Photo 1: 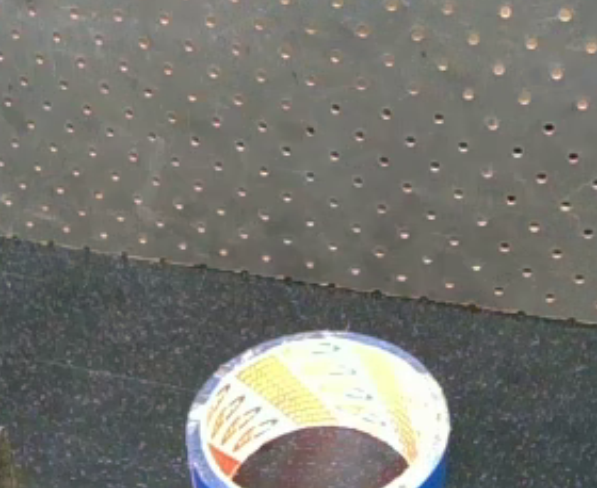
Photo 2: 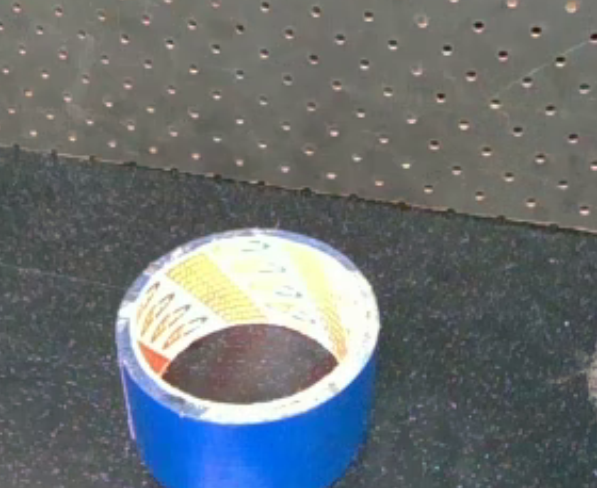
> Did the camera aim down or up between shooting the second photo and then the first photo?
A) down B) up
B) up
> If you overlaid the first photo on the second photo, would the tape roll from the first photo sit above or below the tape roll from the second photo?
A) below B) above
A) below
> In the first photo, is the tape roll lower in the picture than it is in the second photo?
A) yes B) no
A) yes
